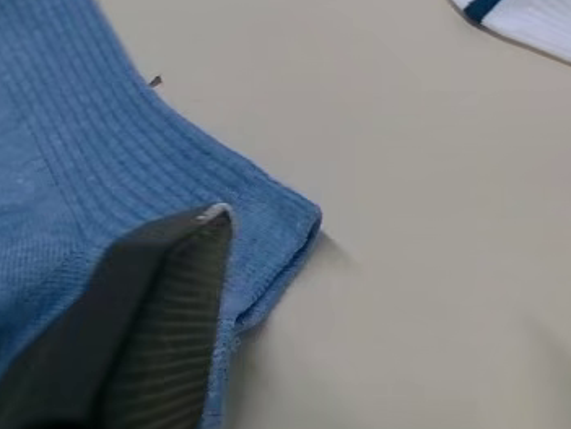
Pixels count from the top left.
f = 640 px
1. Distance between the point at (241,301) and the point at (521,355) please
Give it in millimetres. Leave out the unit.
68
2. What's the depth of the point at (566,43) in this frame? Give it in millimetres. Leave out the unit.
215
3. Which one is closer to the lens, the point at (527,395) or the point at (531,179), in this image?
point at (527,395)
